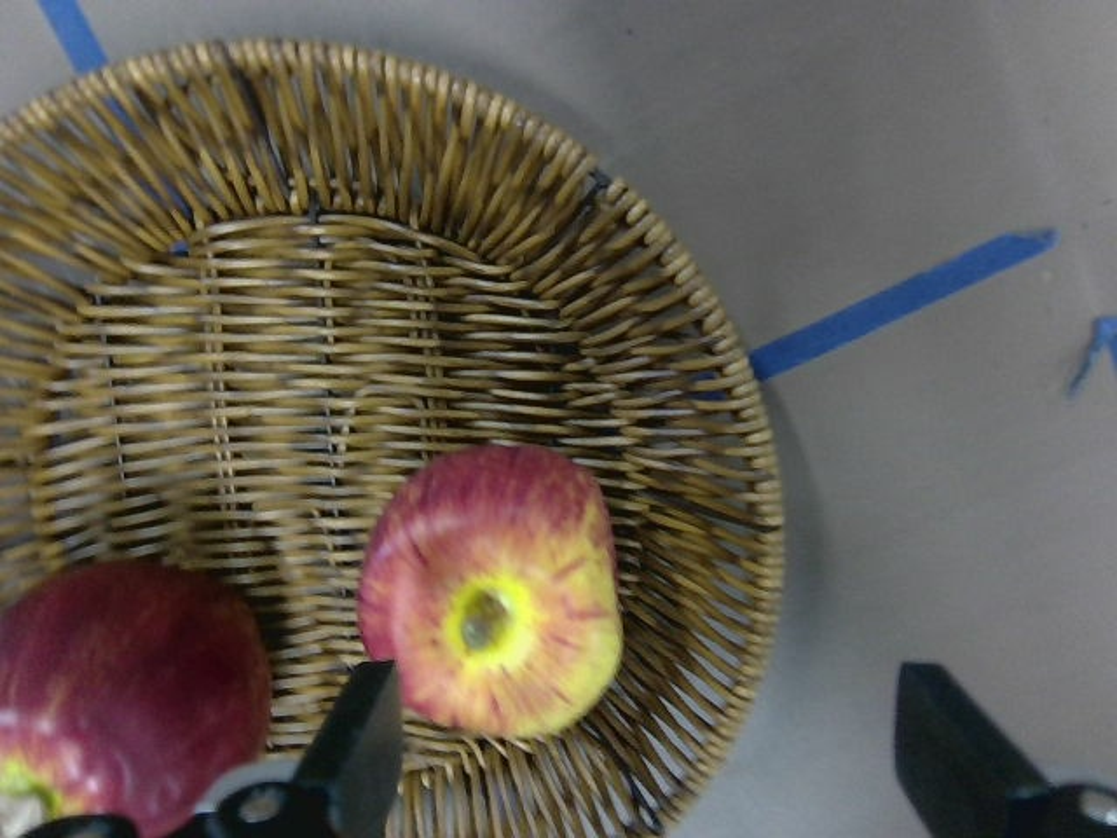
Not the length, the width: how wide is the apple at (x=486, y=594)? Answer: Around 63 mm
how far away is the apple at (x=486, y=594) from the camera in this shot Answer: Around 188 mm
